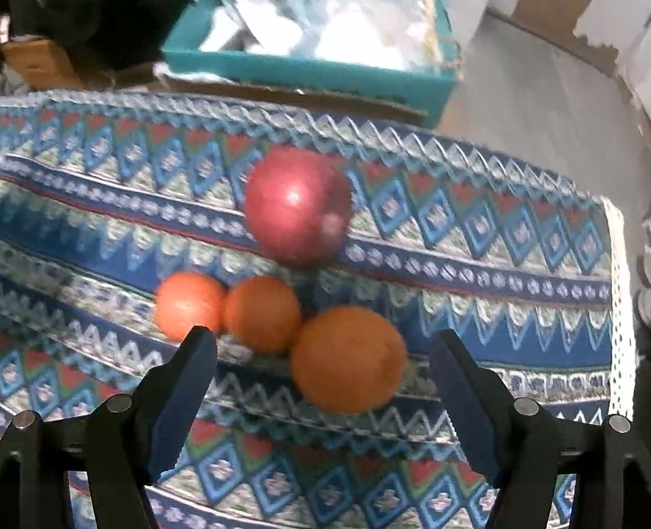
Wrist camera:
Does the spot at (556, 64) or the spot at (397, 192) sit farther from the camera?
Answer: the spot at (556, 64)
How far does the spot at (444, 264) lie from the point of view of this shot?
Answer: 25.0 centimetres
Estimate the real-world distance between the spot at (556, 64) and the spot at (444, 264).
Answer: 131.9 centimetres
depth of the spot at (337, 516)
Answer: 18.3 centimetres
Work out how far the spot at (195, 193) is from the spot at (337, 516).
Answer: 24.6 centimetres
Out of the spot at (195, 193) and the spot at (332, 15), which is closer in?
Answer: the spot at (195, 193)
